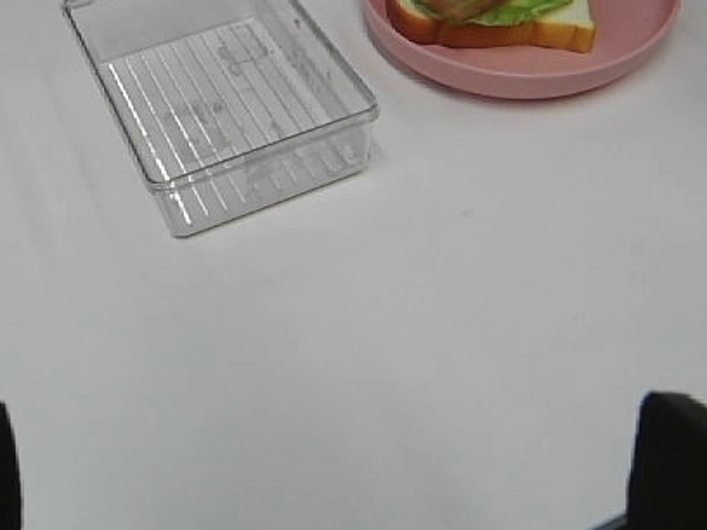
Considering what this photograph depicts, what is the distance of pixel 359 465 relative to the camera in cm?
38.5

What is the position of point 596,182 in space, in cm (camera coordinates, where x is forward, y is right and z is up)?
(49.1, 13.8, 4.7)

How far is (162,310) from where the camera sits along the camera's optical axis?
1.442 ft

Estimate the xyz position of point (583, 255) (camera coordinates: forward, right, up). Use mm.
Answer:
(458, 121, 5)

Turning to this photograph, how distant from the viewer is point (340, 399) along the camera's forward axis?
0.406m

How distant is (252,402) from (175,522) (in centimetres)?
6.4

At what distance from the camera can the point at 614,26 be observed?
57.1 cm

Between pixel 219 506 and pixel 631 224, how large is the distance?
263mm

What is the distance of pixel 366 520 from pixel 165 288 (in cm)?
16.2

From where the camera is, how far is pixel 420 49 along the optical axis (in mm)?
531

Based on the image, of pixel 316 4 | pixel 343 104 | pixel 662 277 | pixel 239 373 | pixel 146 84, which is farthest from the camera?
pixel 316 4

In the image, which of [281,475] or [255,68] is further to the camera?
[255,68]

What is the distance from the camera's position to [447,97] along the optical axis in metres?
0.539

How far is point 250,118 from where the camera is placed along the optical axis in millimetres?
529

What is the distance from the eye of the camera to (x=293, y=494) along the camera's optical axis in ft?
1.235

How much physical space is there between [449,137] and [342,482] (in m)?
0.229

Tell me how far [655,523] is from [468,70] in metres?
0.430

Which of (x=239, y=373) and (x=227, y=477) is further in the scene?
(x=239, y=373)

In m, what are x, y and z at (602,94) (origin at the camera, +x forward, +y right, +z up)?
(0.538, 0.155, 0.107)

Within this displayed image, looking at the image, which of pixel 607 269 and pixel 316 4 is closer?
pixel 607 269

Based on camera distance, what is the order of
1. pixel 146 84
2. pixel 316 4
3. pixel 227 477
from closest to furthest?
pixel 227 477, pixel 146 84, pixel 316 4

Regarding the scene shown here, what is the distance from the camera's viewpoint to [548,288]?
44.5 centimetres

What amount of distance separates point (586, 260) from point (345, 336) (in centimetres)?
13.5
